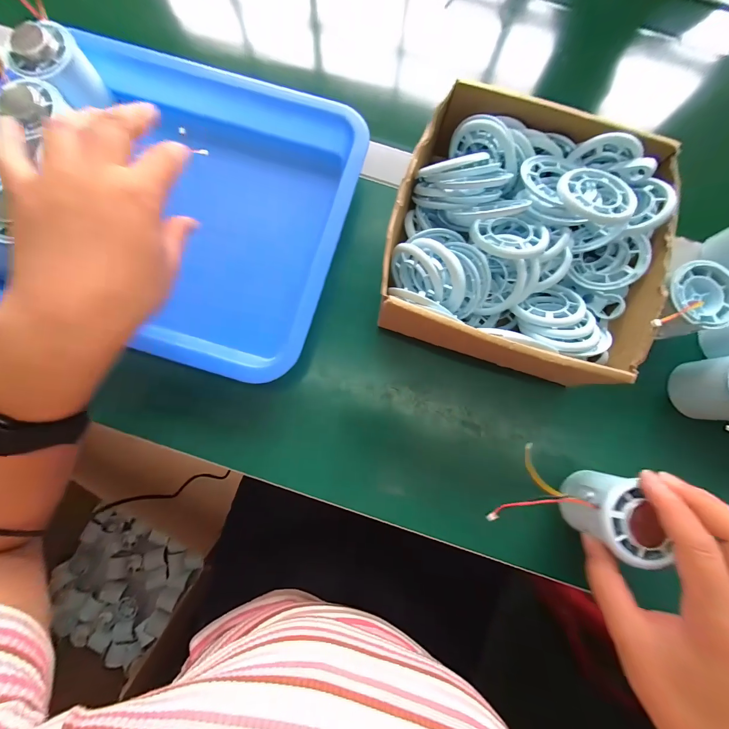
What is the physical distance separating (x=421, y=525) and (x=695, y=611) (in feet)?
0.57

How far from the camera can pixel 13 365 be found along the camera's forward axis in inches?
6.36

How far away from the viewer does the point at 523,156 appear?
258mm

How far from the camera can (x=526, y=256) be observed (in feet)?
0.78

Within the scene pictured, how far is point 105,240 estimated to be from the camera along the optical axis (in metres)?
0.17

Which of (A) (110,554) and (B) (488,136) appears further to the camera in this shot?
(A) (110,554)

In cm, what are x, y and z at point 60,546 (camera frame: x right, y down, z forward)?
(-78.8, 47.2, 82.9)

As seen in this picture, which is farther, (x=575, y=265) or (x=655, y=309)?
(x=575, y=265)

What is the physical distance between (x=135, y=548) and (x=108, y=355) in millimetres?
993

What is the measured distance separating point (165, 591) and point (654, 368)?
3.773 ft

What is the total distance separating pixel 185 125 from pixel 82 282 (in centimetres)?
23.9

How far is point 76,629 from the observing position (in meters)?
0.82

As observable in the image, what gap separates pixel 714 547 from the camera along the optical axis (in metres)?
0.18

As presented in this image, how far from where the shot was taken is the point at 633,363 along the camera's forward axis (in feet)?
0.75

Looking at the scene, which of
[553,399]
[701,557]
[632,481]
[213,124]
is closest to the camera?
[701,557]

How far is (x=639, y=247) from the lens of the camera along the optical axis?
0.819ft

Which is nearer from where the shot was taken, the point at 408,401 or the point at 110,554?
the point at 408,401

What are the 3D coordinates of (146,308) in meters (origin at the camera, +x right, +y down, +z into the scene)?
(-0.134, -0.034, 0.197)

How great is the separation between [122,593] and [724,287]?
4.303 feet

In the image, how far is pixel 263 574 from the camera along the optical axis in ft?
1.48

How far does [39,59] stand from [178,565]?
1033 millimetres

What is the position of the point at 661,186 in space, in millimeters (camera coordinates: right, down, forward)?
(227, -136, 245)

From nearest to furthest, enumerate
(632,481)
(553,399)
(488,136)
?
(632,481) < (488,136) < (553,399)
